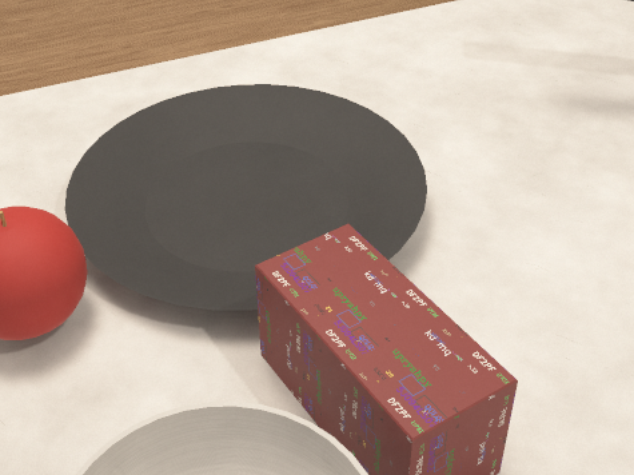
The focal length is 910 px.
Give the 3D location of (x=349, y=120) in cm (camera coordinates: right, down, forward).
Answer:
(2.5, -9.0, 69.6)

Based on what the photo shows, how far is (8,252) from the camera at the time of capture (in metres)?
0.506

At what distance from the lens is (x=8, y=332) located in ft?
1.708

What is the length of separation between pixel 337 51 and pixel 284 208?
228mm

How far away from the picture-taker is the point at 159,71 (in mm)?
788

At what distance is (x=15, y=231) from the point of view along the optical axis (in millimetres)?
515

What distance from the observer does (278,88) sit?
28.45 inches

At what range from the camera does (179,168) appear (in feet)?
2.216

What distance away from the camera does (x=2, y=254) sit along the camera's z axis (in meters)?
0.505

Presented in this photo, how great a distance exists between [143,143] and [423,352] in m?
0.325

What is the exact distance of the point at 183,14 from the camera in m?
2.353

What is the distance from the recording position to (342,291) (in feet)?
1.571

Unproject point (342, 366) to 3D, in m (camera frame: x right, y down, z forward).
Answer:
(0.012, 0.062, 0.445)

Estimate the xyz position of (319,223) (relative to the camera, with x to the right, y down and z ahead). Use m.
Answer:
(0.002, -0.010, 0.628)
